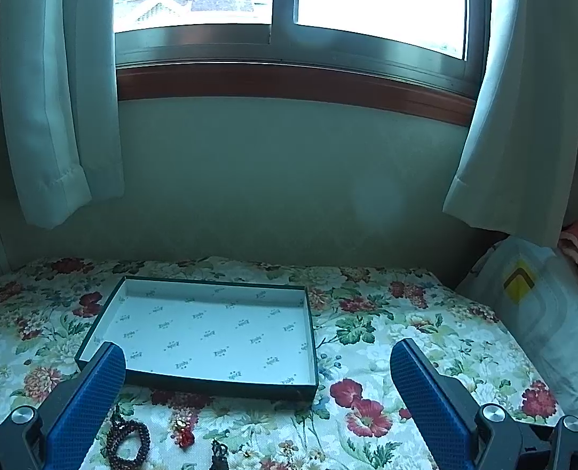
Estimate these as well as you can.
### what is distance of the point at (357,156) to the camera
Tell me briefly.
Maybe 69.5 centimetres.

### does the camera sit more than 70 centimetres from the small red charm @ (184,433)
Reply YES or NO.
NO

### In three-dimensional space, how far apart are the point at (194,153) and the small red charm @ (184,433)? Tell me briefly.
Looks like 53.0 centimetres.

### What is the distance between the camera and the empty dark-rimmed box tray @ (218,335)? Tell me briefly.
I'd say 47.8 centimetres.

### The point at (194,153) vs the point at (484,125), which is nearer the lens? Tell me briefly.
The point at (484,125), by the look of it.

